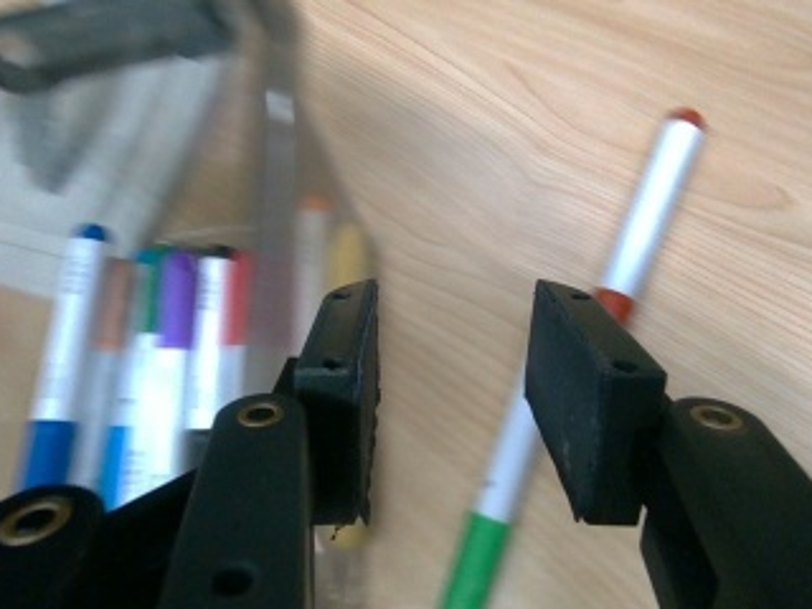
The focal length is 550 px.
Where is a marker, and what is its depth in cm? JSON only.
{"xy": [52, 430], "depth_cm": 22.4}
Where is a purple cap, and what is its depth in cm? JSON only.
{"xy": [178, 265], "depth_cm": 25.8}
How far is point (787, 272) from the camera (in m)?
0.214
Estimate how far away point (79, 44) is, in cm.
19.0
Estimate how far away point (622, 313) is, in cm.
21.2
